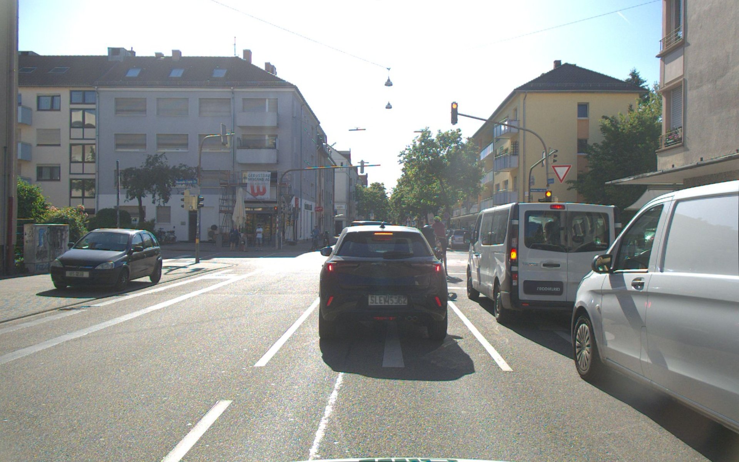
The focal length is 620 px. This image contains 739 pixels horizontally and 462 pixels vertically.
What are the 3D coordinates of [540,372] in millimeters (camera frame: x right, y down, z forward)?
(1808, 1516, 6827)

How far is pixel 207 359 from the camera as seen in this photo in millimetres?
7290

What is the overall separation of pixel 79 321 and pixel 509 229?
7.33m

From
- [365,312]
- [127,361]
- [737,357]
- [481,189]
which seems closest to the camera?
[737,357]

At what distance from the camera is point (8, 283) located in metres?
16.2

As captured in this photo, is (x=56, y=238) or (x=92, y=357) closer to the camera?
(x=92, y=357)

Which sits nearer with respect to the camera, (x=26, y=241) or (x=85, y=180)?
(x=26, y=241)

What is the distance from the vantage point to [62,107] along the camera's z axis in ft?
168

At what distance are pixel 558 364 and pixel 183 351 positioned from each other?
14.8 feet

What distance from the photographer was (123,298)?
13.9m

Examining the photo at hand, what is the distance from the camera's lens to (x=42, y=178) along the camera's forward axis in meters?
53.0

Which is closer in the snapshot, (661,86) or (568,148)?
(661,86)

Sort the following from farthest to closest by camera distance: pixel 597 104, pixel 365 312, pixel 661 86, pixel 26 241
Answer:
1. pixel 597 104
2. pixel 26 241
3. pixel 661 86
4. pixel 365 312

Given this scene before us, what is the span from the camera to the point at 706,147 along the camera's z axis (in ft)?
53.3

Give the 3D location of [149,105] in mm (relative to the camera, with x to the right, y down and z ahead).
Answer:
(-18458, -9467, 50864)

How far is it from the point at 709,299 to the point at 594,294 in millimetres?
2243

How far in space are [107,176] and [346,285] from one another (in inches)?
1897

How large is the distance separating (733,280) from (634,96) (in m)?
50.7

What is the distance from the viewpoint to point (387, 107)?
37.4m

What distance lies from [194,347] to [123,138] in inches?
1873

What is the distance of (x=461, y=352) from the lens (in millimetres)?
7821

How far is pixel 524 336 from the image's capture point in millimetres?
9020

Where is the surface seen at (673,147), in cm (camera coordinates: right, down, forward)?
(864, -219, 1800)
